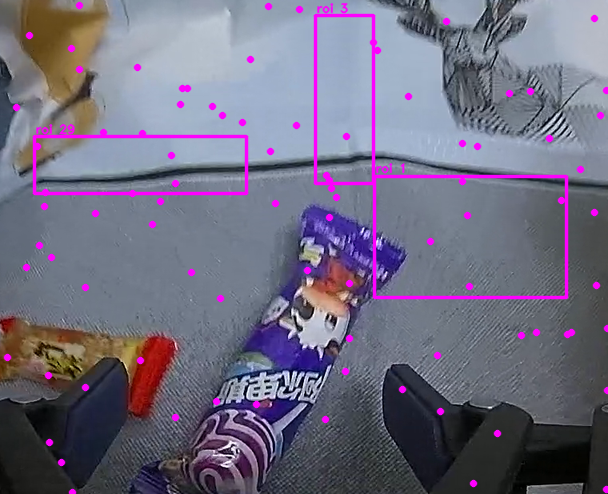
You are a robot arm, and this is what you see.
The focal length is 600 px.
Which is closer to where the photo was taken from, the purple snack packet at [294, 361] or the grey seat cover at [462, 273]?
the purple snack packet
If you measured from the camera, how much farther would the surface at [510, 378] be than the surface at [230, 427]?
0.024 m
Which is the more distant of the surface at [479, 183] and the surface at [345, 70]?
the surface at [345, 70]
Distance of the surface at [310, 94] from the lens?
0.296 m
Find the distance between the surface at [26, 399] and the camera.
0.190 m
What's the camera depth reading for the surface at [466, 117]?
0.274 m
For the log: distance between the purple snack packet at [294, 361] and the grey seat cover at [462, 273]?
0.073 m
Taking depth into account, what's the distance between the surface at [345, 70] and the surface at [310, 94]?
0.032 m
